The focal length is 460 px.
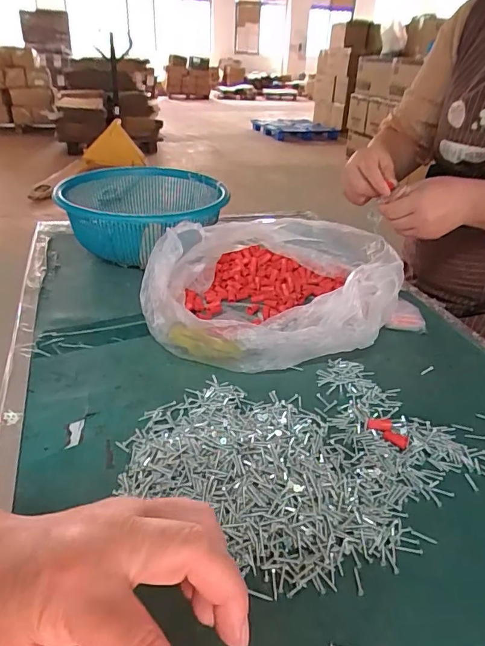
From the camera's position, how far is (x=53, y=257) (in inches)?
31.73

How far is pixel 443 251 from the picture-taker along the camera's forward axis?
0.787 metres

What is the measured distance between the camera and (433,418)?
1.591ft

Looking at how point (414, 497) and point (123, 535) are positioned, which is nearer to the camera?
point (123, 535)

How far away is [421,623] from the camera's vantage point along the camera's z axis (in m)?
0.308

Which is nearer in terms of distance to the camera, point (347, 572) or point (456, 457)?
point (347, 572)

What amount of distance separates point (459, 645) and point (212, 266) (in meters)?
0.552

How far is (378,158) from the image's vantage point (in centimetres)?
71.1

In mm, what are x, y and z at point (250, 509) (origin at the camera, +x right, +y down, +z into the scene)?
(6, 148, 363)

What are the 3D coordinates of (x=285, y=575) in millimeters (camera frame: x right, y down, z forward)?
(31, 183, 331)

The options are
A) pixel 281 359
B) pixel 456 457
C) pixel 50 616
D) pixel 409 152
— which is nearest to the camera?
pixel 50 616

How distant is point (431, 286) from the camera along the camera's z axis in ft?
2.733

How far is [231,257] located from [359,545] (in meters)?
0.519

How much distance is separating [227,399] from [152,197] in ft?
2.126

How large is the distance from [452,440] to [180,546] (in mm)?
361

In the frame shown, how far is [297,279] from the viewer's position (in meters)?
0.737

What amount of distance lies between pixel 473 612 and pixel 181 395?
0.315 metres

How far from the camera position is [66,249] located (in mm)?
850

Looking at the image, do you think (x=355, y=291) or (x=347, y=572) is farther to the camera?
(x=355, y=291)

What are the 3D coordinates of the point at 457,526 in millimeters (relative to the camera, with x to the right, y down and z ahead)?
(178, 168, 378)

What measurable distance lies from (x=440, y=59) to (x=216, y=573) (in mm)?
944

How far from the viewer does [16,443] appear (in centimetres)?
43.7

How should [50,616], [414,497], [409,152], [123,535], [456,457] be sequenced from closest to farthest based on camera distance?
[50,616]
[123,535]
[414,497]
[456,457]
[409,152]
